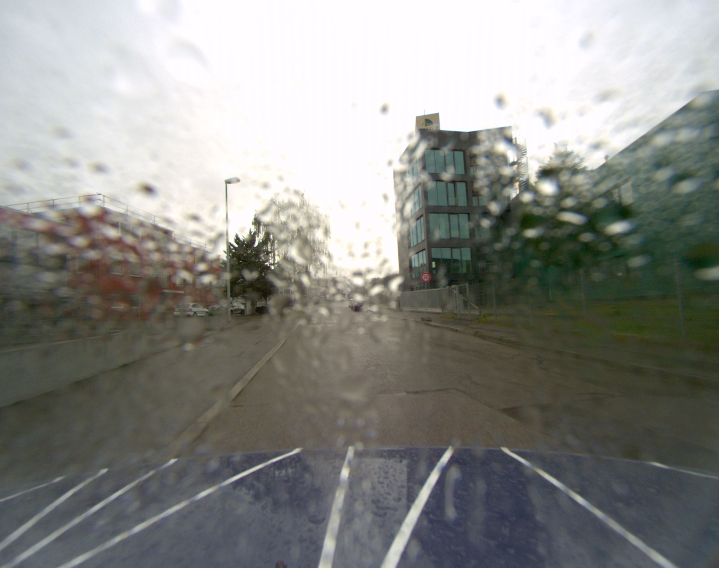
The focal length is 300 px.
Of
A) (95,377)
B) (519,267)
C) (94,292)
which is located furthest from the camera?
(519,267)

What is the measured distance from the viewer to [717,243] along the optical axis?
39.8 ft

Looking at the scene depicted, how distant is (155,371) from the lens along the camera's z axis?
6.86 m

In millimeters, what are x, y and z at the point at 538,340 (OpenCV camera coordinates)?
(5884, 1881, 9872)

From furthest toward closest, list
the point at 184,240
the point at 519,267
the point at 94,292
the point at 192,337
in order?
the point at 184,240 > the point at 519,267 > the point at 94,292 > the point at 192,337

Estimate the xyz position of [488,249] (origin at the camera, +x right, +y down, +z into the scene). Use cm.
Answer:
(1637, -437, 3838)

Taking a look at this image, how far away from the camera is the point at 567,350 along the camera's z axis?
8.08 meters

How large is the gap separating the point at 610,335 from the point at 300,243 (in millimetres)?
26877

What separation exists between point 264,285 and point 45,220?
56.3 feet

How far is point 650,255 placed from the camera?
15253 millimetres

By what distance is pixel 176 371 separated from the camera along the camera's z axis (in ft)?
22.7

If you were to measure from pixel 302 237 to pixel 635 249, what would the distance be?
26.3 metres

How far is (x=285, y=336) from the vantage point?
13.6 meters

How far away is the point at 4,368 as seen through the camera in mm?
4096

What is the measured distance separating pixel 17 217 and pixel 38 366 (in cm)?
1808

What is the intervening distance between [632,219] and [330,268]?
24.0 metres

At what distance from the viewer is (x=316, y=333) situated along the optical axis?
602 inches

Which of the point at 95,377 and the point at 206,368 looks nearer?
the point at 95,377

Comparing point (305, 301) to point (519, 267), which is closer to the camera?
point (519, 267)

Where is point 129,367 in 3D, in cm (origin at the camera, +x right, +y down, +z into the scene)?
(-555, 202, 692)

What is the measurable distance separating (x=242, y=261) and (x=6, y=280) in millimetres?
16757

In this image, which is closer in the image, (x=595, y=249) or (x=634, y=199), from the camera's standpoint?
(x=595, y=249)

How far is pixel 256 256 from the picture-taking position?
3005 centimetres
